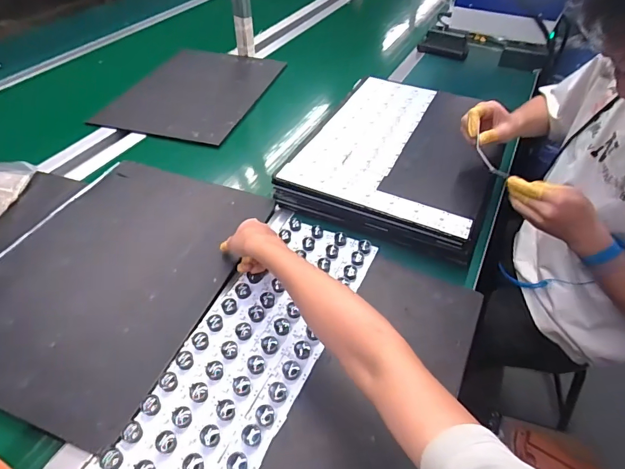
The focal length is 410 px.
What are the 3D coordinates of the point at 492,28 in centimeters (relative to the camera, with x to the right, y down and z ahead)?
(61.8, -70.6, 139.4)

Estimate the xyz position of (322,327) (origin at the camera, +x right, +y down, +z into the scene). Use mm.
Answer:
(11, 101, 445)

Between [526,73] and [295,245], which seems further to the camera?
[526,73]

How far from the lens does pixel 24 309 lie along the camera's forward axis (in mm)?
607

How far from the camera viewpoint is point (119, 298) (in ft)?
2.04

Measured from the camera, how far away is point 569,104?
758mm

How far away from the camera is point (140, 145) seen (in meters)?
0.94

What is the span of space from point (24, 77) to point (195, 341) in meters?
1.07

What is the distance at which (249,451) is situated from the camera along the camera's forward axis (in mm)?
481

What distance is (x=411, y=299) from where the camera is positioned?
25.24 inches

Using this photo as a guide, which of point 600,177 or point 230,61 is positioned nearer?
point 600,177

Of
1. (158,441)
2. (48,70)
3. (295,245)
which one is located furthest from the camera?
(48,70)

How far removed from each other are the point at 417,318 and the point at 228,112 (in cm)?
72.4

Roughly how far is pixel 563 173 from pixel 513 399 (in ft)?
2.54

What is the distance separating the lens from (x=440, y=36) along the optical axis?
50.96 inches

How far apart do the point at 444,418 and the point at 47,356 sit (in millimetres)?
523

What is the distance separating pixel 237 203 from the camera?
0.79m

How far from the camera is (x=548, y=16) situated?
4.003 ft

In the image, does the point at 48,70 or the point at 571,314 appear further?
the point at 48,70

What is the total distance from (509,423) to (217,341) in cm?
78.6

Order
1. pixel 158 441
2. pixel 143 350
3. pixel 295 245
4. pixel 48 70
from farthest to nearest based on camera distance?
pixel 48 70 > pixel 295 245 > pixel 143 350 > pixel 158 441

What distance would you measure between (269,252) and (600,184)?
21.19 inches

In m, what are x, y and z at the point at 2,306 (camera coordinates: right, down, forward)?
(-0.462, 0.107, 0.609)
